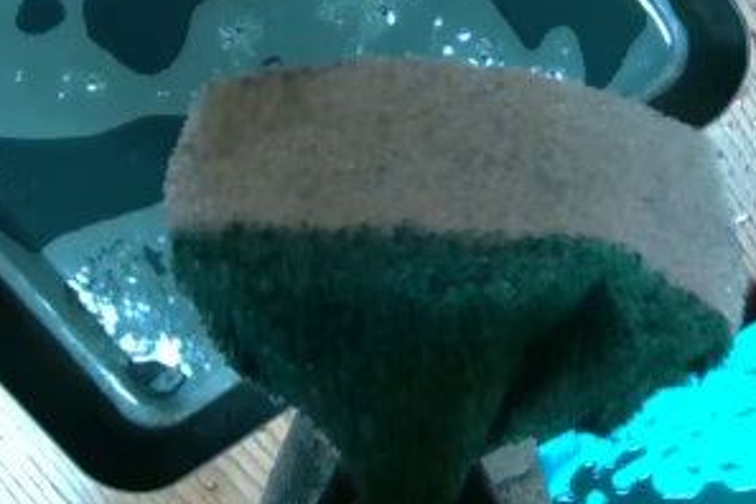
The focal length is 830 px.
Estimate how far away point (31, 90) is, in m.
0.29
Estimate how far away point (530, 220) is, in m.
0.07
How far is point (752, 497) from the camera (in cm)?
34.5
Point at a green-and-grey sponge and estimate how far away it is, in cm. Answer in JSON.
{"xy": [456, 235], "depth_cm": 6.6}
